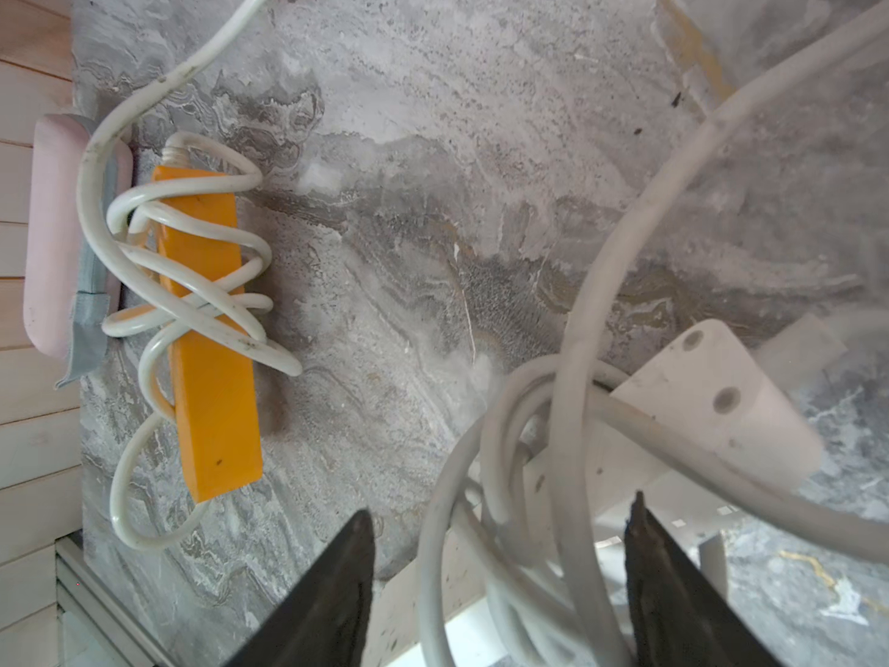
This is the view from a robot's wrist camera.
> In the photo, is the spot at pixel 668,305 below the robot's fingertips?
No.
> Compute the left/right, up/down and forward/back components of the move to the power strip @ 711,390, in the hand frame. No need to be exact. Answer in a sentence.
The hand-frame displacement from the fingertips to the power strip @ 711,390 is 2 in to the right, 1 in up and 1 in forward.
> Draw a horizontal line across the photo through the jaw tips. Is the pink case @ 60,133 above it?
Yes.
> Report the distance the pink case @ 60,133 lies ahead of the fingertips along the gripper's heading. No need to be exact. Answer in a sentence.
Along the tool axis, the pink case sits beyond the tool tip by 10 in.
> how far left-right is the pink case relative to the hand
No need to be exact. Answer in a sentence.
The arm's lateral step to align the jaws with the pink case is 12 in to the left.
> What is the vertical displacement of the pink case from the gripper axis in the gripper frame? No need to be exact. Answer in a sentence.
On the wrist cam picture, the pink case is away from where the fingers aim, vertically, by 2 in up.
